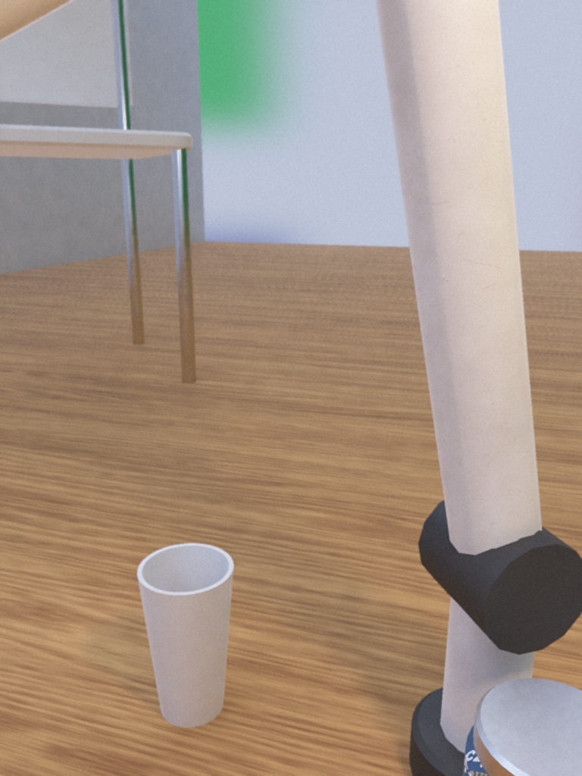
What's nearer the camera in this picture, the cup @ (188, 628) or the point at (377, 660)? The cup @ (188, 628).
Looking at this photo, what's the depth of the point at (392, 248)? Approx. 436.0 centimetres.
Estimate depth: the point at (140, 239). Approx. 410.8 centimetres.
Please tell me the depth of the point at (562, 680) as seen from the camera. Approx. 51.5 centimetres.
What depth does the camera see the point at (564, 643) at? Approx. 55.6 centimetres.
